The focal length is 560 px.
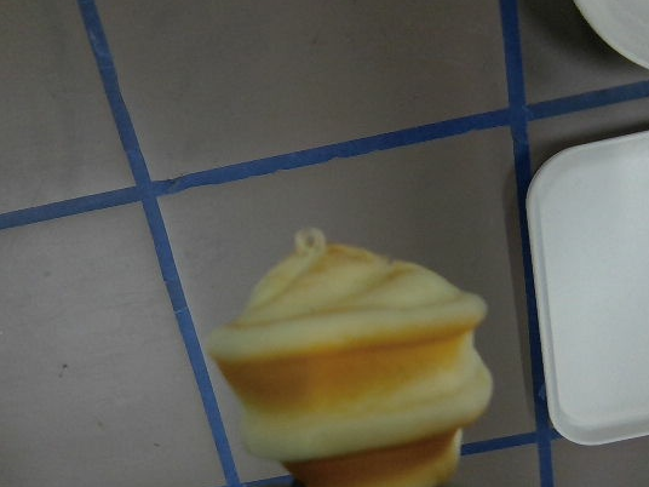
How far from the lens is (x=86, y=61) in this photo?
13.13 inches

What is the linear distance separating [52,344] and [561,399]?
1.204 feet

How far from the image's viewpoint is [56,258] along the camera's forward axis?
37.0 centimetres

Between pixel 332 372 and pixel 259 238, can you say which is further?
pixel 259 238

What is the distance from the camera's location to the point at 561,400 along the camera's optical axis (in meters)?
0.414

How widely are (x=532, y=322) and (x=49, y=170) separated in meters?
0.338

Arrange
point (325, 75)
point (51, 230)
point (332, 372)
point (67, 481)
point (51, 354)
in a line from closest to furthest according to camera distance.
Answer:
point (332, 372), point (325, 75), point (51, 230), point (51, 354), point (67, 481)

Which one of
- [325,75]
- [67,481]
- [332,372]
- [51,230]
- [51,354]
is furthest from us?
[67,481]

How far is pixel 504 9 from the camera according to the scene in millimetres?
334

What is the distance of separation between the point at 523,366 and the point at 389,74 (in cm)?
22.6

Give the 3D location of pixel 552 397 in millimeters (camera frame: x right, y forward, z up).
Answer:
(165, 409, -112)

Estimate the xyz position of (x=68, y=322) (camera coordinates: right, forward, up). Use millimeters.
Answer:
(-177, 384, -55)

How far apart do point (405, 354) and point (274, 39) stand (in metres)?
0.274

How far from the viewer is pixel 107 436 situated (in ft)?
1.355

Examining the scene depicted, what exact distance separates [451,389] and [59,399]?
14.85 inches

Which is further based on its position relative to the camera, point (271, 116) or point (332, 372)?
point (271, 116)

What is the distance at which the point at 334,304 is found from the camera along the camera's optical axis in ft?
0.351

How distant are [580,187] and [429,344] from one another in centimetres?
30.5

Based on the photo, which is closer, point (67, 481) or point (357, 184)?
point (357, 184)

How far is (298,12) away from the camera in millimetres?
330

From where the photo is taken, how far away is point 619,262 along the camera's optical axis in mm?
383

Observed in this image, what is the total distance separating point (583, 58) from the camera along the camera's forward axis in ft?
1.127

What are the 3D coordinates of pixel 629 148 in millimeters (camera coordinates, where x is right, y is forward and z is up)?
(191, 359, 60)
